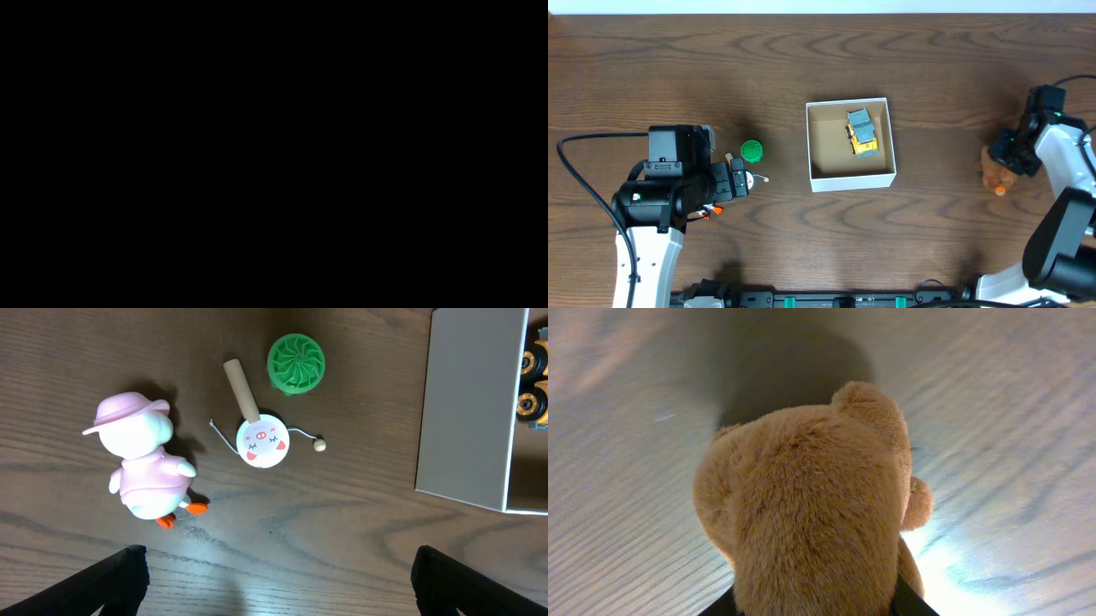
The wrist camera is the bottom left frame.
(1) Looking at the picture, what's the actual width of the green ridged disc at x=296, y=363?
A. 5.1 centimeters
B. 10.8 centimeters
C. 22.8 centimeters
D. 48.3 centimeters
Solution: A
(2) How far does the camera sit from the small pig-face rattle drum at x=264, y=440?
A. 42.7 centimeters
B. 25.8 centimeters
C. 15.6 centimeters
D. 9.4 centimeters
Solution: B
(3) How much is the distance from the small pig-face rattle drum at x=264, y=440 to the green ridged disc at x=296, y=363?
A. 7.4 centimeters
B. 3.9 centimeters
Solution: A
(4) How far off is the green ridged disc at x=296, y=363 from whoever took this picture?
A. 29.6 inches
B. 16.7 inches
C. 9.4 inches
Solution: C
